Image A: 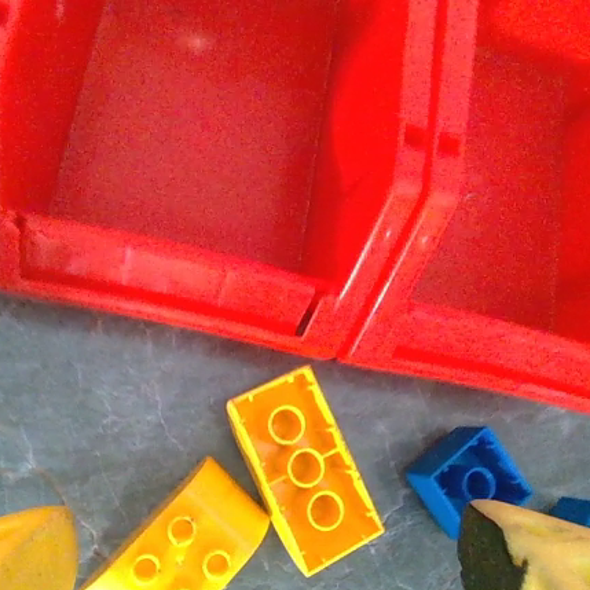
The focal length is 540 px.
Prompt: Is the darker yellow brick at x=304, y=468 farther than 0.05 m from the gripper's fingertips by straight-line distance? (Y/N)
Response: Y

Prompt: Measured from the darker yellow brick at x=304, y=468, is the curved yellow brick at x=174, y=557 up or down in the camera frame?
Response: down

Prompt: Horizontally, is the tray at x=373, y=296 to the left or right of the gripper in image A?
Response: right

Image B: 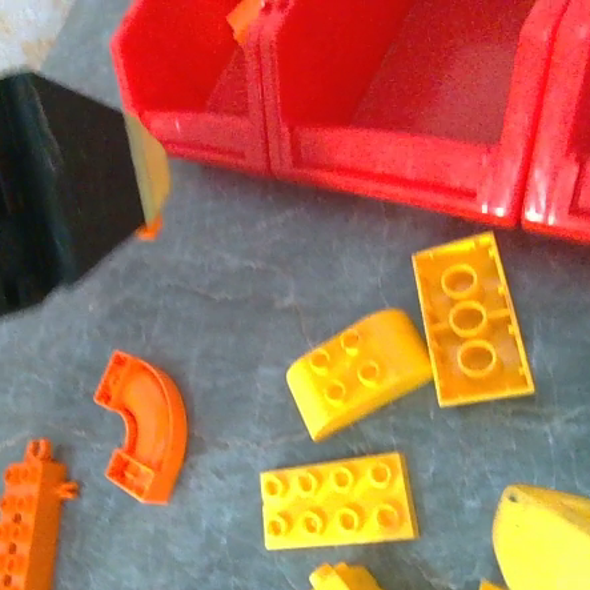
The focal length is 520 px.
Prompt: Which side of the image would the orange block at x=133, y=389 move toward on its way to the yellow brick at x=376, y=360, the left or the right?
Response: right

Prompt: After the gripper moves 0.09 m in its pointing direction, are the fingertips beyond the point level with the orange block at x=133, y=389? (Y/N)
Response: N

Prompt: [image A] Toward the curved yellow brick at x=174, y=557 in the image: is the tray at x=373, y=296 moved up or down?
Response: down

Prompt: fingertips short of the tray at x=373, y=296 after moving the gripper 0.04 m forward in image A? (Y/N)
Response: Y

